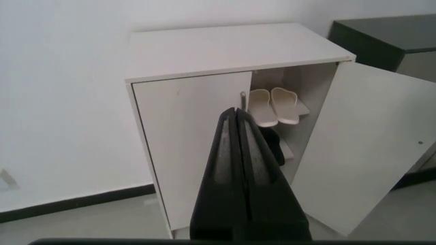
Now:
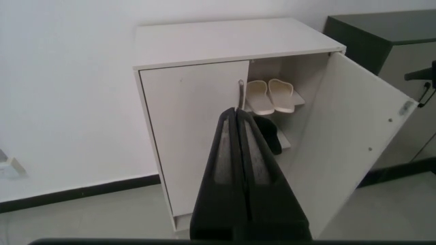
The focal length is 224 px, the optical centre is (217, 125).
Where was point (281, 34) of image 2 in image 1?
[285, 41]
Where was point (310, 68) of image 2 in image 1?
[316, 76]
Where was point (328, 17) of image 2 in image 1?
[334, 22]
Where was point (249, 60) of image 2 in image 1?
[252, 71]
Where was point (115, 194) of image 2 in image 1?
[111, 204]
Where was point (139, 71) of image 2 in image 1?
[132, 84]
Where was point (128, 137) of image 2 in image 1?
[124, 147]
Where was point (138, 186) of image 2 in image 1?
[135, 195]
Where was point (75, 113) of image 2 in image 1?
[68, 122]
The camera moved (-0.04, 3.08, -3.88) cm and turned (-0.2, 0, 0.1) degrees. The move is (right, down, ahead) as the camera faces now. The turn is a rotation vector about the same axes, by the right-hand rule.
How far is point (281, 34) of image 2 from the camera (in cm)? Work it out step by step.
Same point in image 1: (285, 41)
Lens distortion: small
With the camera's turn undone = (285, 41) rotated by (0.2, 0, -0.1) degrees = (285, 40)
Disparity in y = 40 - 34 = 6 px, too small to triangulate
Depth by eye ~ 58.9 cm
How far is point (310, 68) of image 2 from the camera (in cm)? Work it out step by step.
Same point in image 1: (316, 76)
Lens distortion: small
With the camera's turn undone = (316, 76) rotated by (0.2, 0, -0.1) degrees = (316, 75)
Disparity in y = 75 - 68 = 7 px, too small to triangulate
Depth by eye ~ 66.0 cm
